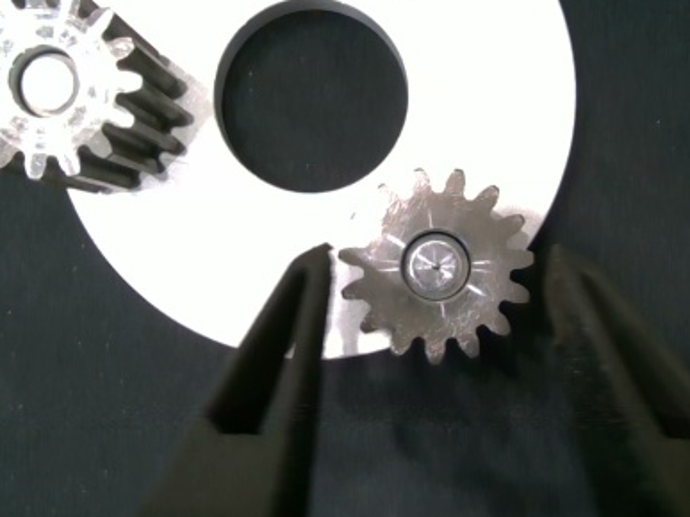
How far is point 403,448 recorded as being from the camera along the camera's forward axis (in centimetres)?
15.8

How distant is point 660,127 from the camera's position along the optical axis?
6.09 inches

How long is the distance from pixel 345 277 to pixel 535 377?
0.200ft

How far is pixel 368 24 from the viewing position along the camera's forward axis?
0.158 meters

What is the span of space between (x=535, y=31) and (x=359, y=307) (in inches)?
3.40

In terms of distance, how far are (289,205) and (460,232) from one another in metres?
0.051

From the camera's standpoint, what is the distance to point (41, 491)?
165 millimetres

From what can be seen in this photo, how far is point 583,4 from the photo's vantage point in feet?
0.512

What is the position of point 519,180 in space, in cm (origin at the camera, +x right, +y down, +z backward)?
(4.6, -2.0, -15.1)

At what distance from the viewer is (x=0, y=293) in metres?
0.166

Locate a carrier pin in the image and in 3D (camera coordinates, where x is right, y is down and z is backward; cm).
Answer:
[437, 266], at (2.0, 0.2, -12.5)

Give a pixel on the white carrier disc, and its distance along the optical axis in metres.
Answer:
[525, 66], 0.151 metres

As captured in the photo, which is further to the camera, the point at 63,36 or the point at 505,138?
the point at 505,138

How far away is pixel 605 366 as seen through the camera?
88 millimetres

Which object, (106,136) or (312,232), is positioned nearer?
(106,136)

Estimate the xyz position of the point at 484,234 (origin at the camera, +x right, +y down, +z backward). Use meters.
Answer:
(0.030, -0.005, -0.124)

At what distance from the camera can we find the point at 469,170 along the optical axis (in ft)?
0.498

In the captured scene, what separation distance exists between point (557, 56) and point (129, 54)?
0.105 m
